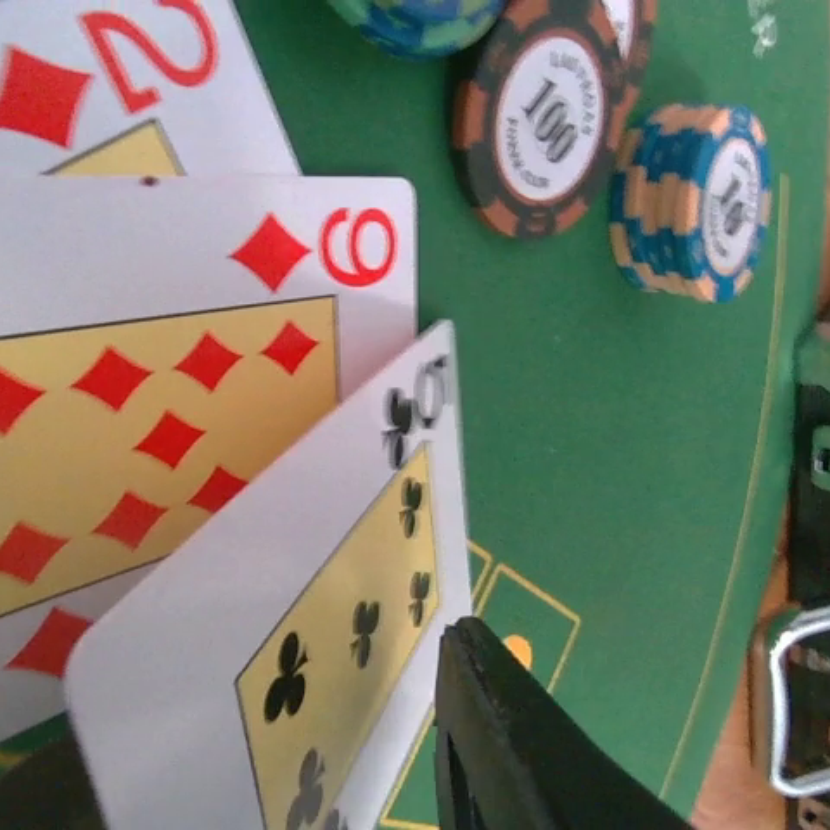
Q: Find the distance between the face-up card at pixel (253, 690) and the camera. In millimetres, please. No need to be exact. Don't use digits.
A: Seventy-three millimetres.
